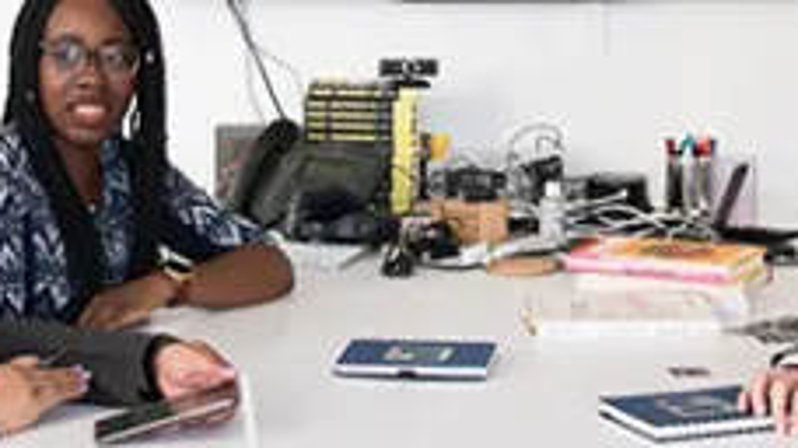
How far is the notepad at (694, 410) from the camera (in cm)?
218.8
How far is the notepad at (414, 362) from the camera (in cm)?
249.2
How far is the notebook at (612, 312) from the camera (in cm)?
278.7
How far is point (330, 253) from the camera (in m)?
3.520
